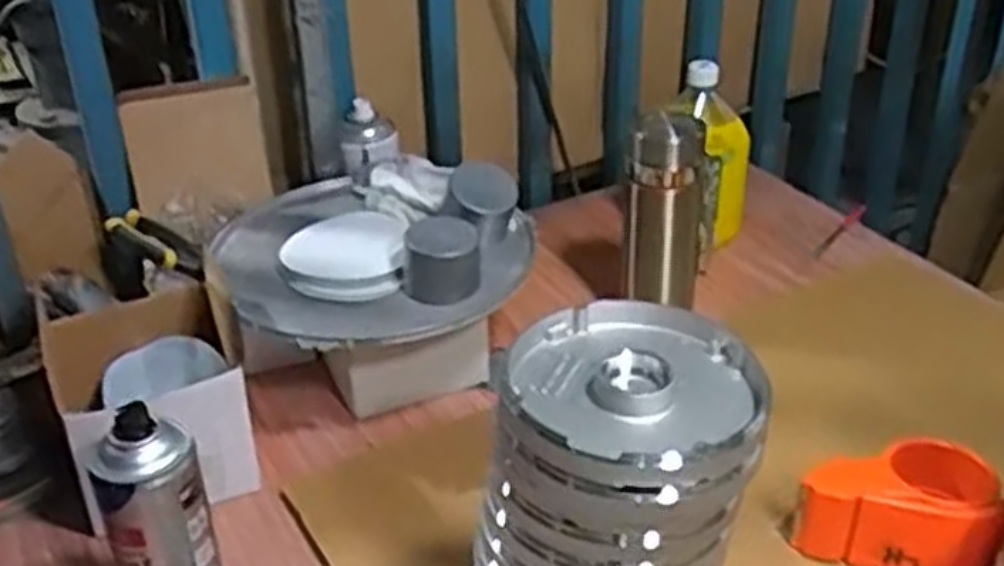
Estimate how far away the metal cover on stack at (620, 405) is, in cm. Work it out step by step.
Endpoints: (507, 393), (770, 393)
Physical size ≈ 14.1 cm
Size in the image = 770 - 507 = 263 px
Focal length ≈ 1060 px
Depth = focal length * physical size / size in the image = 1060 * 14.1 / 263 = 56.8 cm
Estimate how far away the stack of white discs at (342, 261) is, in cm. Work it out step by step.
Endpoints: (277, 256), (405, 256)
Physical size ≈ 10.9 cm
Size in the image = 405 - 277 = 128 px
Depth = focal length * physical size / size in the image = 1060 * 10.9 / 128 = 90.3 cm
